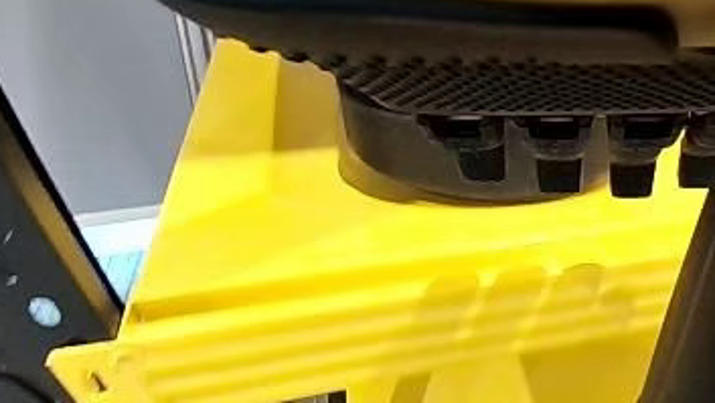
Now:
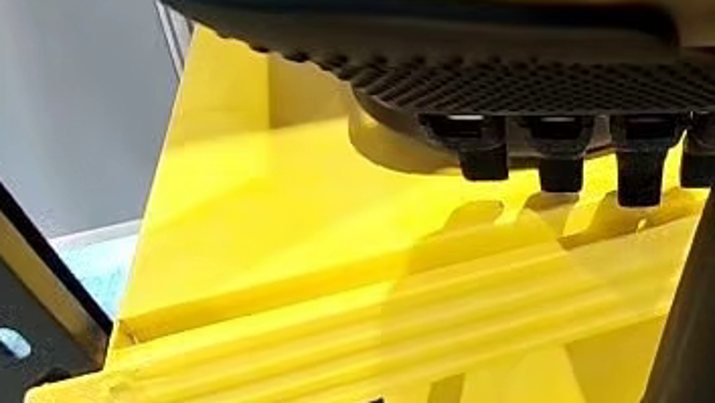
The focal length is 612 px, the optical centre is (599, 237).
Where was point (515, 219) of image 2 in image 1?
[478, 243]
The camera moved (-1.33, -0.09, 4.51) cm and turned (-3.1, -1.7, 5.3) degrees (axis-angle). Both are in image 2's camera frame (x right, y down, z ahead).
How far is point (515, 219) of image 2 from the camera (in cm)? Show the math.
Match in image 1: (478, 243)
Lens distortion: small
With the camera's turn undone = (478, 243) rotated by (3.1, 1.7, -5.3) degrees = (496, 220)
Disparity in x = 496 - 515 = -19 px
Pixels from centre = 496 - 599 = -103 px
Depth = (focal length · move right - pixels from centre · move ahead) / disparity = (612 · (-1.33) - (-103) · 4.51) / (-19) = (-813.96 - (-464.53)) / (-19) = -349.43 / (-19) = 18.4 cm
